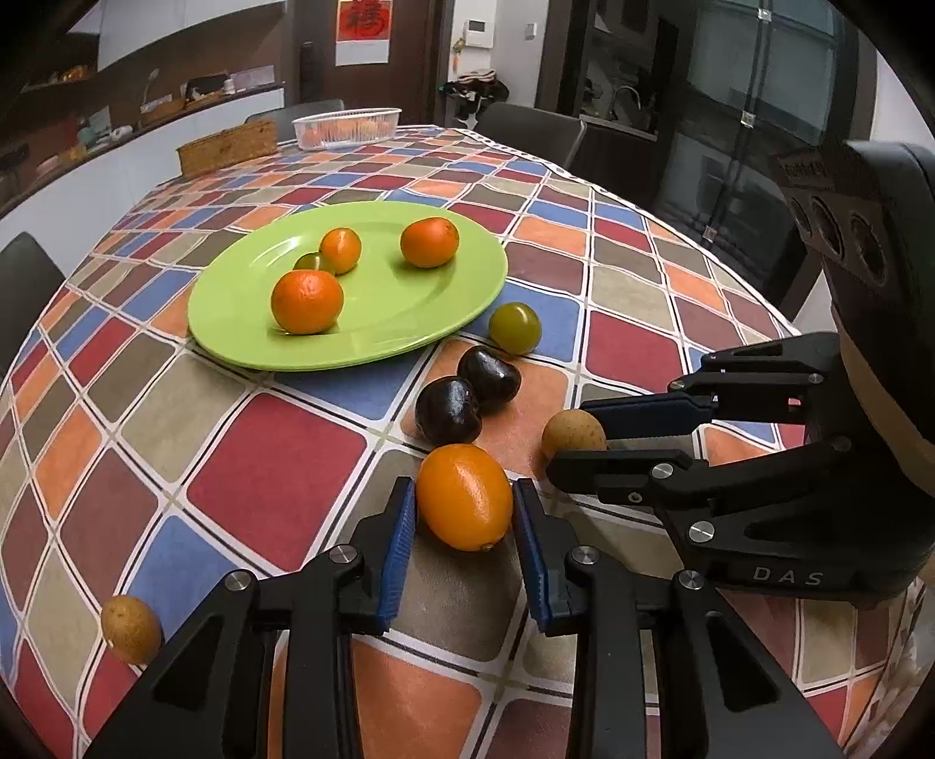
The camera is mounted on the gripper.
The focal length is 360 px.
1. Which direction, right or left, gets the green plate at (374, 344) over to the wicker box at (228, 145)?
left
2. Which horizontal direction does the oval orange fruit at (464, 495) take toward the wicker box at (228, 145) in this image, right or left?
left
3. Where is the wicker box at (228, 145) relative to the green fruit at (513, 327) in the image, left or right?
left
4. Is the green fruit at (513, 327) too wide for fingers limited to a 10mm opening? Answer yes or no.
Yes.
